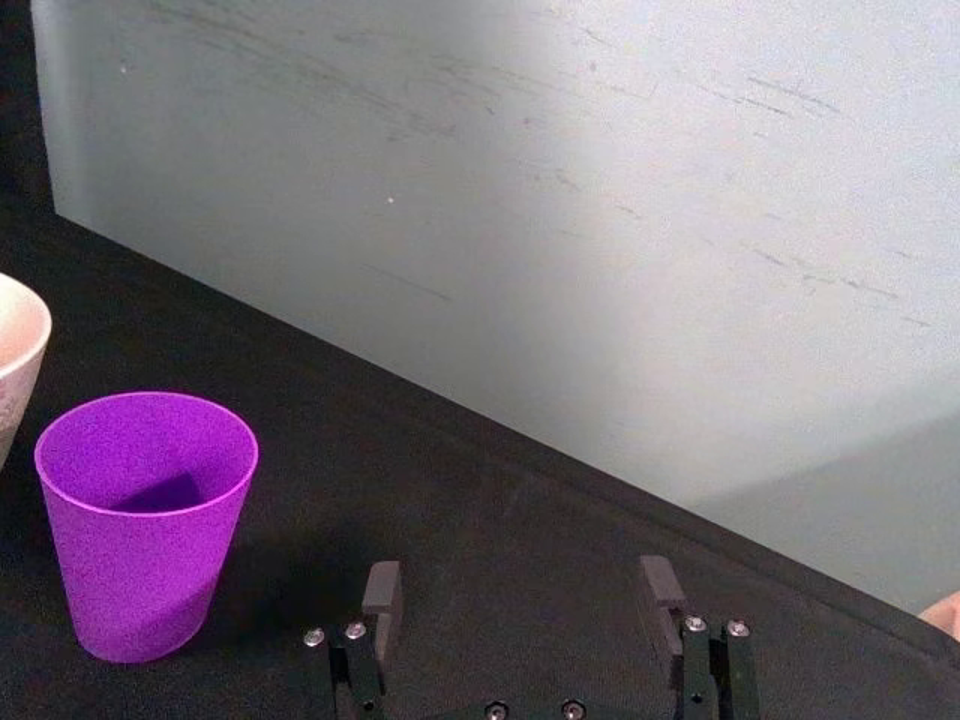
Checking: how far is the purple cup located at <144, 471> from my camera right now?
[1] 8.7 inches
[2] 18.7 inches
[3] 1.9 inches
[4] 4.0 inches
[1]
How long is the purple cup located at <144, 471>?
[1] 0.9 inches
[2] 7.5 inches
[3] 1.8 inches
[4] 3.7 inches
[4]
